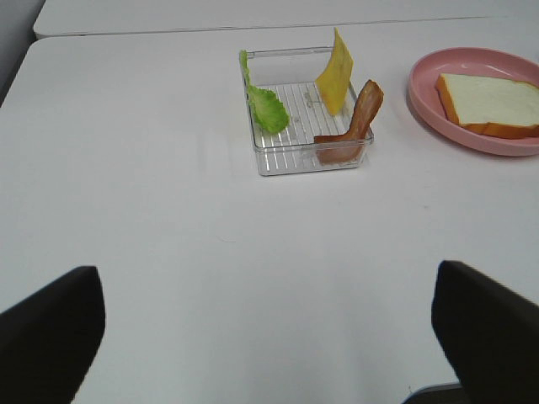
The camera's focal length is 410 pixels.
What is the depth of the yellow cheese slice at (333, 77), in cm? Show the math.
Physical span ≈ 8.5 cm
Opposite edges: (326, 105), (343, 40)
Span in the image = √((343 − 326)² + (105 − 40)²) = 67 px
Depth = focal length × physical span ÷ span in the image = 410 × 8.5 ÷ 67 = 52.0 cm
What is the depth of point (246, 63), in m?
0.537
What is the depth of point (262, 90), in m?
0.525
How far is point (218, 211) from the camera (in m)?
0.444
